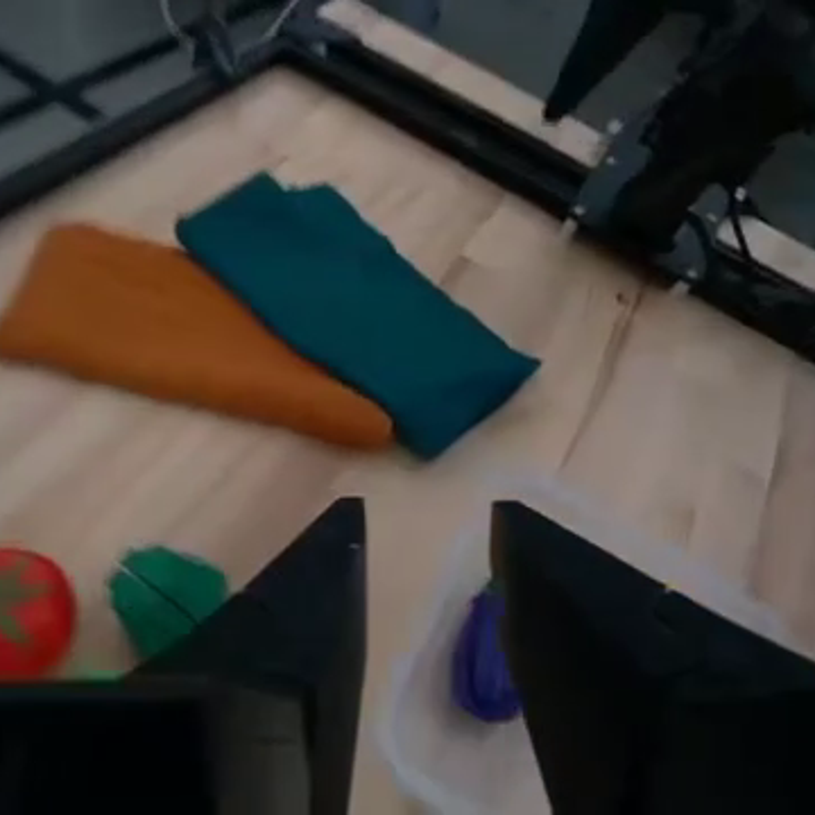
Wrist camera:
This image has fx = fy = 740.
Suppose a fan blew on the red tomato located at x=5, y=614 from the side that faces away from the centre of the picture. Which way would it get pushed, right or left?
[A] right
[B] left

[A]

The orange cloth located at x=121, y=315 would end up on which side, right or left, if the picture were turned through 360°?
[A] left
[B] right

[A]

